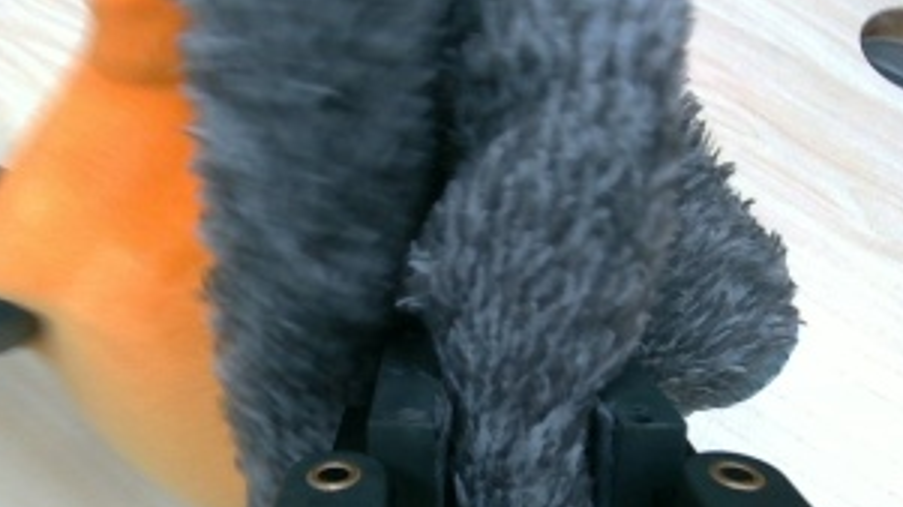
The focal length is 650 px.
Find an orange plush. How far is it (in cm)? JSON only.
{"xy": [79, 226], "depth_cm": 11.6}
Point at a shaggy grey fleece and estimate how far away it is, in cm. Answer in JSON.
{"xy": [388, 82], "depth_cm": 7.2}
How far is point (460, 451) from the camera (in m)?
0.078
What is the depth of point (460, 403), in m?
0.079
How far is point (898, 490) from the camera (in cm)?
19.8
